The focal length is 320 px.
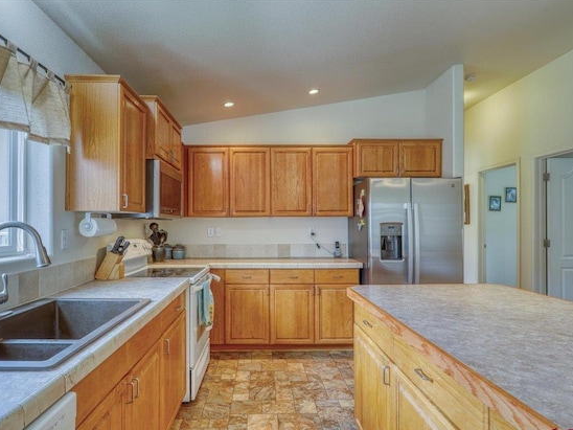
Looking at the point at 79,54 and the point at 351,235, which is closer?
the point at 79,54

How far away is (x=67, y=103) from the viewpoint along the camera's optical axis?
1.78 meters

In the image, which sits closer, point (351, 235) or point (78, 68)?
point (78, 68)

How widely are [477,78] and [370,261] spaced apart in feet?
8.15

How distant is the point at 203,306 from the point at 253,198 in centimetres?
139

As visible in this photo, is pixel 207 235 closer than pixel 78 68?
No

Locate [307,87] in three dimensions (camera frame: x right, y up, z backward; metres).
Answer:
(0.22, 1.31, -3.30)

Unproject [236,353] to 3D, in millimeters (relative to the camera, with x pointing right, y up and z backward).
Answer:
(-511, -1414, -3226)

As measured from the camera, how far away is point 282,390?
2499 millimetres

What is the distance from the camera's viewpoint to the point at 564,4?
7.89ft

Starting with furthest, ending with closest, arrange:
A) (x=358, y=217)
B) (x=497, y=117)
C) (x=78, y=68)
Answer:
(x=497, y=117) → (x=358, y=217) → (x=78, y=68)

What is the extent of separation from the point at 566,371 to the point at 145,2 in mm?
2359

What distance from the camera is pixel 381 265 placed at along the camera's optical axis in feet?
10.3

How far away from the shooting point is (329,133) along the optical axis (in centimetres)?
395

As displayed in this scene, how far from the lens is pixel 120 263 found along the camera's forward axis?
2.27 metres

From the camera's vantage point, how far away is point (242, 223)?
3856 millimetres

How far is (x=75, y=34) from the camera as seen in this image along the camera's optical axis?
6.45ft

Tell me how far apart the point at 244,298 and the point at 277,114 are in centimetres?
222

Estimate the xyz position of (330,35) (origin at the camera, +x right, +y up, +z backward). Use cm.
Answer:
(33, 133, -238)

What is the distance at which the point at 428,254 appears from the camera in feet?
10.4

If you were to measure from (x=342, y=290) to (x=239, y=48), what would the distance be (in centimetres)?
238

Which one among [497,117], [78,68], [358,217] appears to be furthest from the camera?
[497,117]

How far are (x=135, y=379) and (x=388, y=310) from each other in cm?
111
